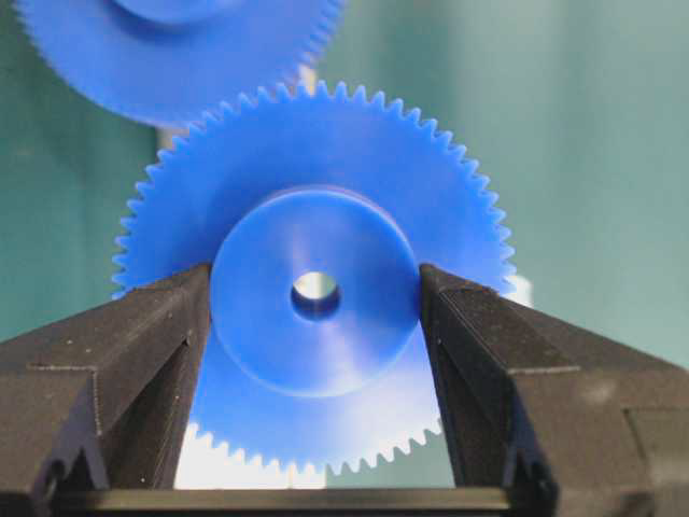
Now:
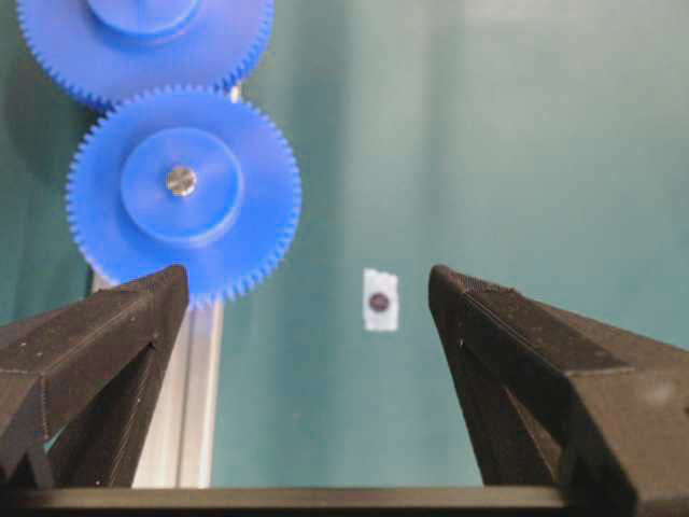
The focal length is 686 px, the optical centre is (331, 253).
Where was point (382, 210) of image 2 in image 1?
[504, 199]
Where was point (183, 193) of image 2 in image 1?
hidden
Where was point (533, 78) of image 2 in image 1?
out of view
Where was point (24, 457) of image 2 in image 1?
on the gripper
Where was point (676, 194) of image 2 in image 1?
out of view
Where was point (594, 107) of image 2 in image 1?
out of view
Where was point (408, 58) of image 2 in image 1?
out of view
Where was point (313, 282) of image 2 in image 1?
hidden
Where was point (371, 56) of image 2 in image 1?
out of view
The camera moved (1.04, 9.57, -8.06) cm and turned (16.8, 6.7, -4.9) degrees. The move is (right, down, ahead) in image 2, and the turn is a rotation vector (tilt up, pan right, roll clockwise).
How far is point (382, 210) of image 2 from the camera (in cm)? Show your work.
Match in image 1: (504, 199)
Lens distortion: small
Corrected for the turn = (504, 199) rotated by (-16.8, -6.7, 4.9) degrees = (419, 413)
Shift in y = 413 - 210 = 203 px
Pixels from centre = 413 - 253 = 160 px
Depth = (focal length * move down - pixels from centre * move ahead) / shift = (686 * 9.57 - 160 * (-8.06)) / 203 = (6565.02 - (-1289.6)) / 203 = 7854.62 / 203 = 38.7 cm
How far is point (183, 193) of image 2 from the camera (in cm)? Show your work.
Match in image 1: hidden, so can't triangulate
Depth: about 29.1 cm
